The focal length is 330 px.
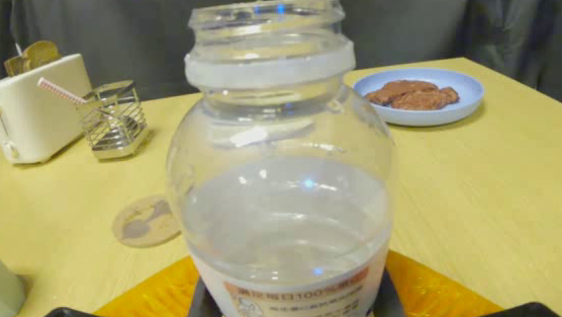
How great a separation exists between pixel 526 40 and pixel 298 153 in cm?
81.5

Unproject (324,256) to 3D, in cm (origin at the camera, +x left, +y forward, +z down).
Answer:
(-1.1, 8.1, 2.9)

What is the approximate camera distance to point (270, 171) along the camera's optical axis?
0.255 ft

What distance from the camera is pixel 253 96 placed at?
7.6 centimetres

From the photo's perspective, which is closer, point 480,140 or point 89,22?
point 480,140

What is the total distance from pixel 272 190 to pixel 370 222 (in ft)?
0.09

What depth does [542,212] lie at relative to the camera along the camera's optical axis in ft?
0.66

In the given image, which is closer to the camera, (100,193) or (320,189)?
(320,189)

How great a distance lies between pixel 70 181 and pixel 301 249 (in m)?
0.42

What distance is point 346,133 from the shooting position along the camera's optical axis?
0.08 meters

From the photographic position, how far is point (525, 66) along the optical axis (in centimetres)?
62.1

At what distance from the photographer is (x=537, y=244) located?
0.583 feet

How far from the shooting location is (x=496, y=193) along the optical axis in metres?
0.24

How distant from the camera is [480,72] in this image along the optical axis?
0.50 metres

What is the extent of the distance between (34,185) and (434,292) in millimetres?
506

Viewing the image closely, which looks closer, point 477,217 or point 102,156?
point 477,217

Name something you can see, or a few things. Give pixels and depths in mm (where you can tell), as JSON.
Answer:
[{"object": "pale blue plate", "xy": [424, 119], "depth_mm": 350}, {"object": "bottle", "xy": [282, 188], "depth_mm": 77}, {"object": "table", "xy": [537, 199], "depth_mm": 216}, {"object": "cream toaster", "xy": [36, 107], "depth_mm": 429}, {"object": "round coaster", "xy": [143, 221], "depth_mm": 278}, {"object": "small wire rack", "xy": [114, 120]}]

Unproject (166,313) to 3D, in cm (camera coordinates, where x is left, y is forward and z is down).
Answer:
(3.9, 9.5, 6.0)
